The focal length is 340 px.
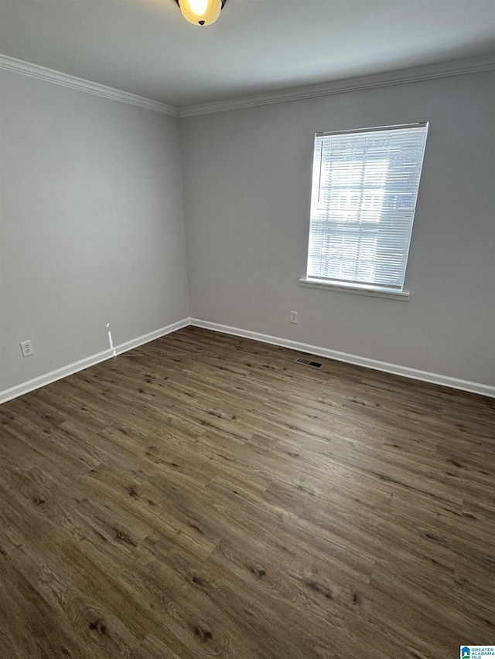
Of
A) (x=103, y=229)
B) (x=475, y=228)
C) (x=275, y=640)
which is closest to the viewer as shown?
(x=275, y=640)

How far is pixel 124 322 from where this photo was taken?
356 centimetres

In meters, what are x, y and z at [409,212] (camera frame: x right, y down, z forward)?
(1.31, -0.94, 2.72)

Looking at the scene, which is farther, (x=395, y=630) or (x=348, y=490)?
(x=348, y=490)

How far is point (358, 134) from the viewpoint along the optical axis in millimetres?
2785

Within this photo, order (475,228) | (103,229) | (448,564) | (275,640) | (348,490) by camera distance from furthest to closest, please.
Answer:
(103,229)
(475,228)
(348,490)
(448,564)
(275,640)

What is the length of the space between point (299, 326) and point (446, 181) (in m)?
1.77

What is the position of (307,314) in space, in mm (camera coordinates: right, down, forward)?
(618, -160, 3475)

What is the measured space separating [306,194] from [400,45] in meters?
1.24

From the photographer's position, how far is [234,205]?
3.59 m

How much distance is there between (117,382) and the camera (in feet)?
9.87

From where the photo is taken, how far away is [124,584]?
4.62 ft

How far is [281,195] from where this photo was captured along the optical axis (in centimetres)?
328

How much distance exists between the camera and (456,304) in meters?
2.71

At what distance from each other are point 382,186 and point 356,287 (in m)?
0.86

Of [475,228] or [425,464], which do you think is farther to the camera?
[475,228]

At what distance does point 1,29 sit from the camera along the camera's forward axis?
1882 millimetres

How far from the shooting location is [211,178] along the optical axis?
12.0 feet

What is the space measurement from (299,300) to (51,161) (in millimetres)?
2478

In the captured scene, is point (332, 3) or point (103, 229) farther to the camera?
point (103, 229)

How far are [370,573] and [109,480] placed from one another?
1421mm

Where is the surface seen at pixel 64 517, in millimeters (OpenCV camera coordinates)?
(-932, 957, 1716)

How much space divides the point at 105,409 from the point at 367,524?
6.44 ft
